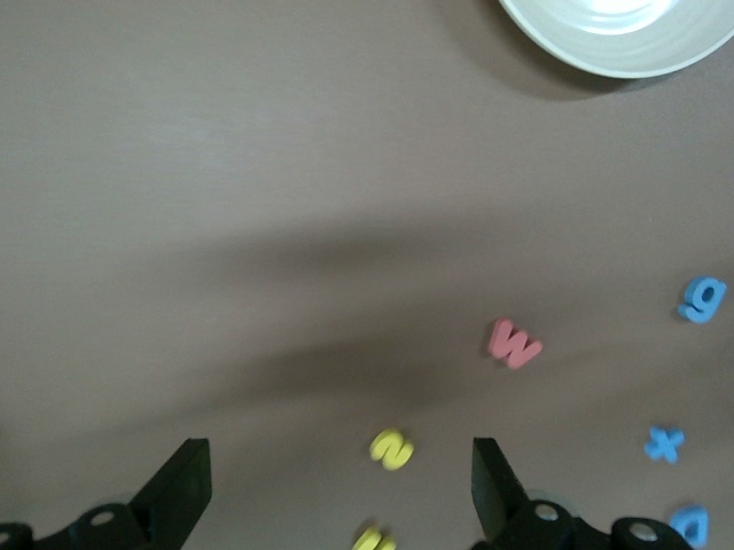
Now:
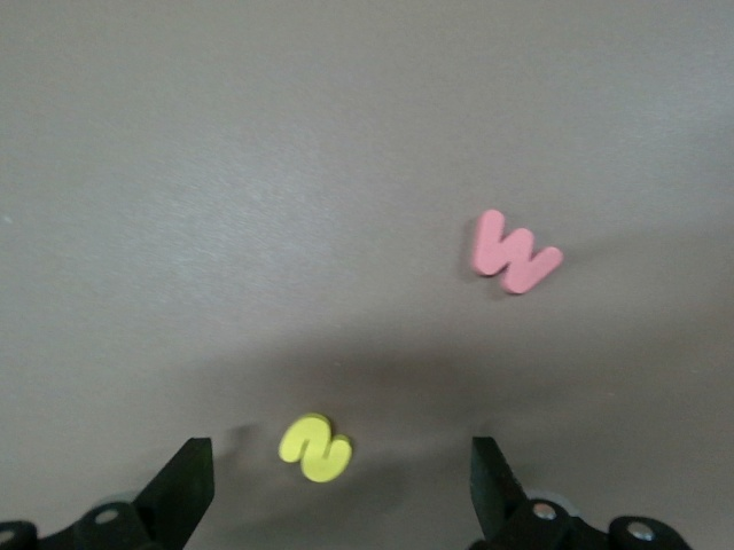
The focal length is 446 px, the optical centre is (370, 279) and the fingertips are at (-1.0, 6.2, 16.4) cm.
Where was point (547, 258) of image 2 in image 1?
[534, 347]
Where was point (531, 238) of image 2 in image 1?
[526, 336]
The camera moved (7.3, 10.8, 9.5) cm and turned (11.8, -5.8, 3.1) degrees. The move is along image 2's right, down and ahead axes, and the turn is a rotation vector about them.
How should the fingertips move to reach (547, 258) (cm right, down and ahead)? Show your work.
Same point in image 1: (534, 347)
Lens distortion: small
Without the rotation = (534, 347) rotated by (-11.8, 5.8, -3.1) degrees = (605, 440)
Disparity in y = 440 - 258 = 182 px
Pixels from centre = 440 - 279 = 161 px
Depth = (focal length * move down - pixels from centre * move ahead) / disparity = (446 * 10.8 - 161 * 9.5) / 182 = (4816.8 - 1529.5) / 182 = 3287.3 / 182 = 18.1 cm
Right of the camera = (x - centre x) * depth / focal length = (547 - 370) * 18.1 / 446 = 7.2 cm
Down from the camera = (y - centre y) * depth / focal length = (258 - 279) * 18.1 / 446 = -0.9 cm
Offset = (right, down, depth) - fingertips = (7.2, -0.9, 18.1) - (-1.0, 6.2, 16.4) = (8.2, -7.1, 1.7) cm
Between the fingers? no
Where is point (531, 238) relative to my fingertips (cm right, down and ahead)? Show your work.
Same point in image 1: (526, 336)
Lens distortion: small
Without the rotation = (526, 336) rotated by (-11.8, 5.8, -3.1) degrees = (594, 427)
Disparity in y = 427 - 238 = 189 px
Pixels from centre = 427 - 279 = 148 px
Depth = (focal length * move down - pixels from centre * move ahead) / disparity = (446 * 10.8 - 148 * 9.5) / 189 = (4816.8 - 1406) / 189 = 3410.8 / 189 = 18.0 cm
Right of the camera = (x - centre x) * depth / focal length = (531 - 370) * 18.0 / 446 = 6.5 cm
Down from the camera = (y - centre y) * depth / focal length = (238 - 279) * 18.0 / 446 = -1.7 cm
Offset = (right, down, depth) - fingertips = (6.5, -1.7, 18.0) - (-1.0, 6.2, 16.4) = (7.5, -7.9, 1.6) cm
Between the fingers? no
